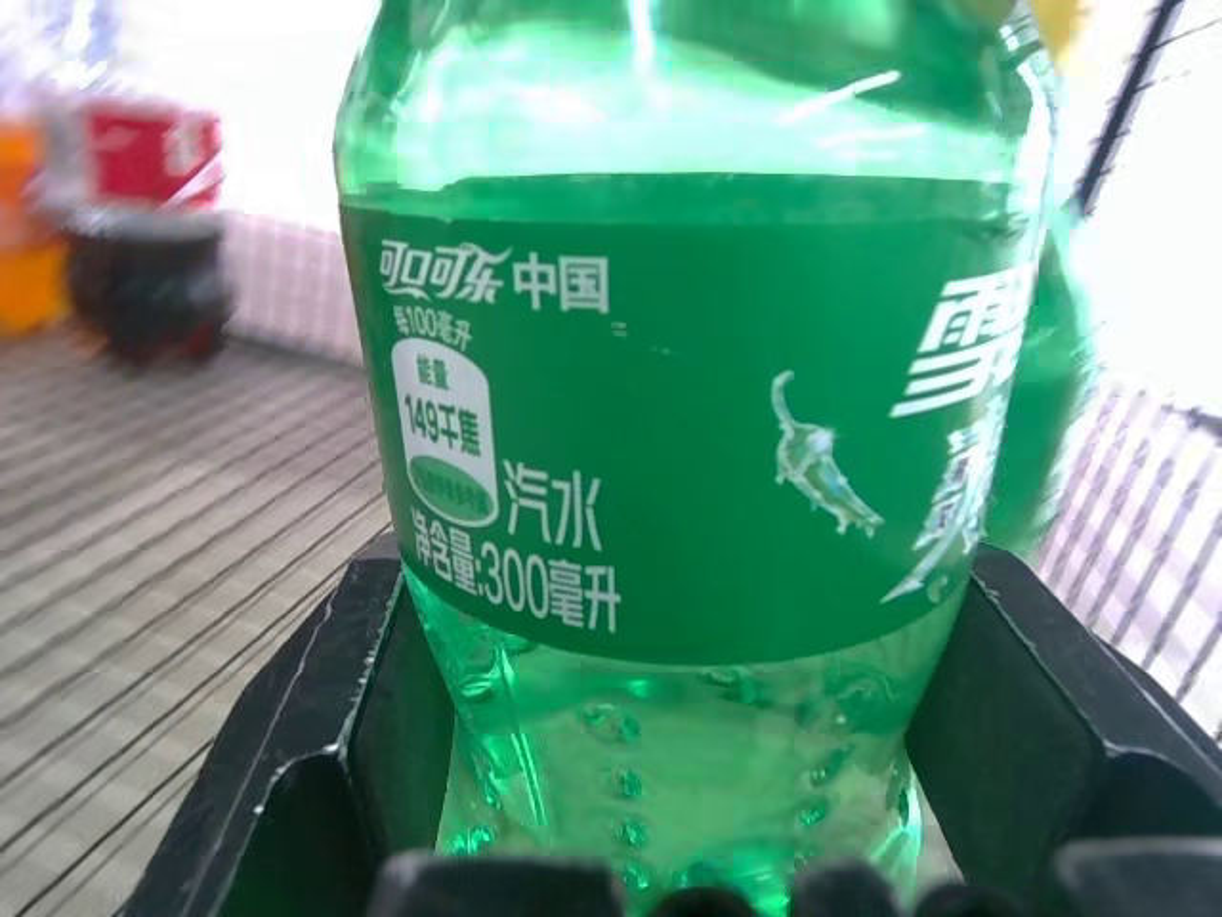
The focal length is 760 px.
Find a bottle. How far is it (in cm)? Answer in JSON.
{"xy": [659, 545], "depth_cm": 5.6}
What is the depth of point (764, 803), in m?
0.070
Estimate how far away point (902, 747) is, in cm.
7.8
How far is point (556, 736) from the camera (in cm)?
6.7
